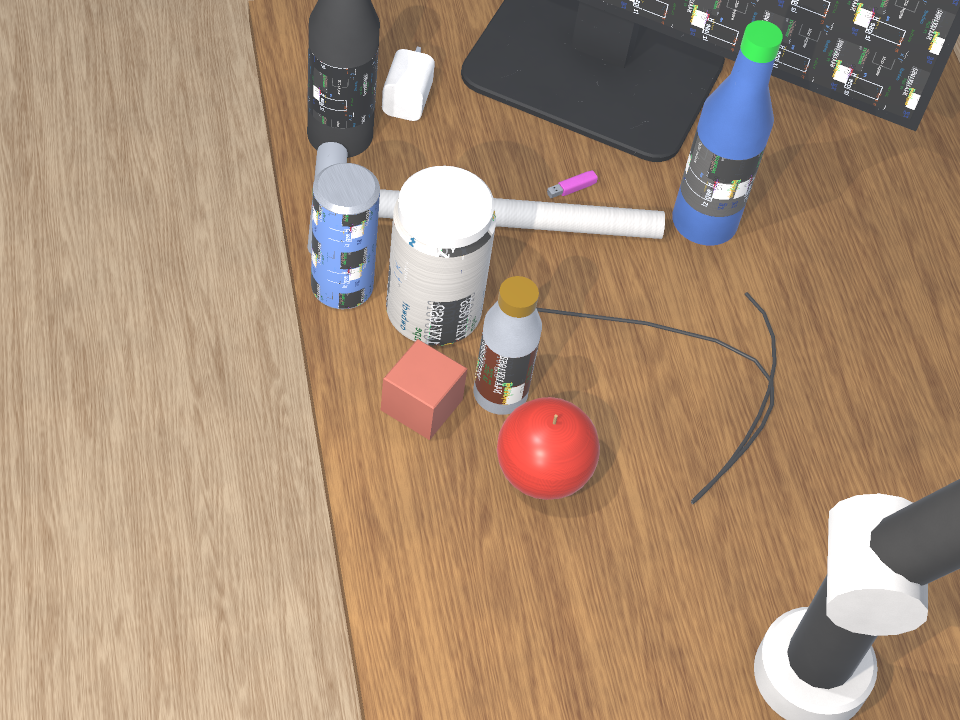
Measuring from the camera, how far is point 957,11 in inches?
55.14

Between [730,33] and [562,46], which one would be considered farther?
[562,46]

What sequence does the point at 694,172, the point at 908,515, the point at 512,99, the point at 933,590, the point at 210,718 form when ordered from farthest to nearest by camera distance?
the point at 210,718
the point at 512,99
the point at 694,172
the point at 933,590
the point at 908,515

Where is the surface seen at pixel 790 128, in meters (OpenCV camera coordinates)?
(0.293, -0.218, 1.612)

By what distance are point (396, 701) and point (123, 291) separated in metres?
1.134

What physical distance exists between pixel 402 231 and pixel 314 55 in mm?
211

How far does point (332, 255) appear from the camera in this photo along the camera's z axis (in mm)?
1382

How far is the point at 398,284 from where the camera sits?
138.4 centimetres

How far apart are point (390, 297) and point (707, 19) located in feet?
1.272

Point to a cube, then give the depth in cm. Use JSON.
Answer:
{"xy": [423, 389], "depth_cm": 134.9}

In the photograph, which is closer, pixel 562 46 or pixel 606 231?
pixel 606 231

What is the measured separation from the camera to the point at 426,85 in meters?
1.553

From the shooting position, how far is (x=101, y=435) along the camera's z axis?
2.125 meters

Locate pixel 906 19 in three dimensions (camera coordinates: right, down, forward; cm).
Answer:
(35.6, -28.4, 142.8)

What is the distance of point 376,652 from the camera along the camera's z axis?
1271mm

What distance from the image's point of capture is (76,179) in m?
2.351

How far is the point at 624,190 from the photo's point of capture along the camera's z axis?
61.01 inches

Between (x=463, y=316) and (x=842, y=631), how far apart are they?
41.2cm
